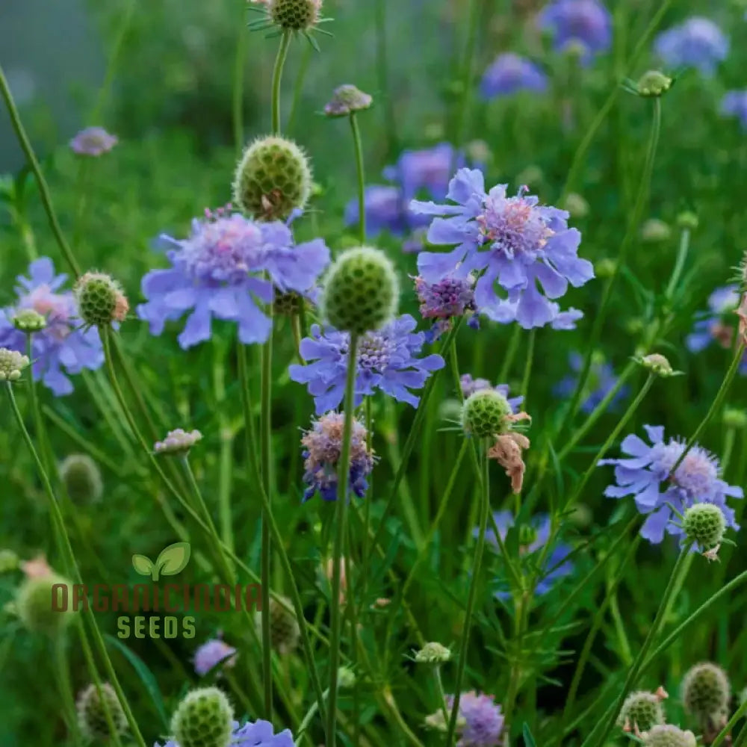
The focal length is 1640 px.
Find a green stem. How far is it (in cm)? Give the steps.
Pixel: (359, 178)
Edges: (353, 111), (364, 243)
Size in the image = √((364 − 353)² + (243 − 111)²) = 132 px
True size ≈ 4.2 cm
Depth = focal length × true size / size in the image = 1640 × 4.2 / 132 = 52.2 cm
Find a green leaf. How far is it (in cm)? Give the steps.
Pixel: (143, 677)
Edges: (108, 633), (168, 729)
Size in the image = √((168 − 108)² + (729 − 633)²) = 113 px
True size ≈ 3.3 cm
Depth = focal length × true size / size in the image = 1640 × 3.3 / 113 = 47.9 cm
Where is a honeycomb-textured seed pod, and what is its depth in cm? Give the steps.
Pixel: (360, 290)
Edges: (346, 331), (375, 249)
Size in the image = √((375 − 346)² + (331 − 249)²) = 87 px
True size ≈ 2.0 cm
Depth = focal length × true size / size in the image = 1640 × 2.0 / 87 = 37.7 cm
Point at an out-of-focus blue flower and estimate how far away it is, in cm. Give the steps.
Pixel: (228, 276)
Edges: (137, 308), (326, 245)
Size in the image = √((326 − 137)² + (308 − 245)²) = 199 px
True size ≈ 5.0 cm
Depth = focal length × true size / size in the image = 1640 × 5.0 / 199 = 41.2 cm
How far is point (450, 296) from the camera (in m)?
0.467
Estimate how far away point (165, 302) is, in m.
0.415
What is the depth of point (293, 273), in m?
0.411
